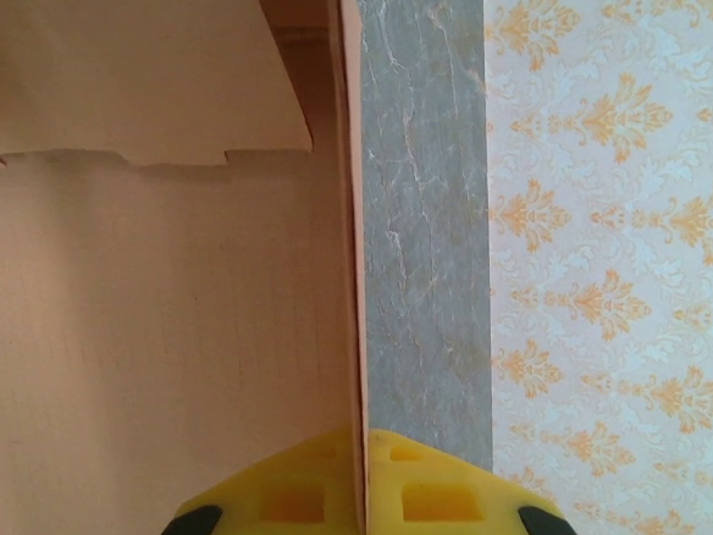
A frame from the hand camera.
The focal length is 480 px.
How much distance separates the camera from the surface at (x=377, y=305) (centimetres)? Reply in plain English.
Depth: 27.2 cm.
Depth estimate for the surface at (x=382, y=497), please. In centimetres, please. Reply in plain English.
About 6.5 cm.
Would you say the surface at (x=377, y=37) or the surface at (x=288, y=346) is farther from the camera? Reply in plain English.
The more distant is the surface at (x=377, y=37).
how far the surface at (x=288, y=346) from the surface at (x=266, y=302)
In centimetres, please. Reply in plain English.
~1.3 cm
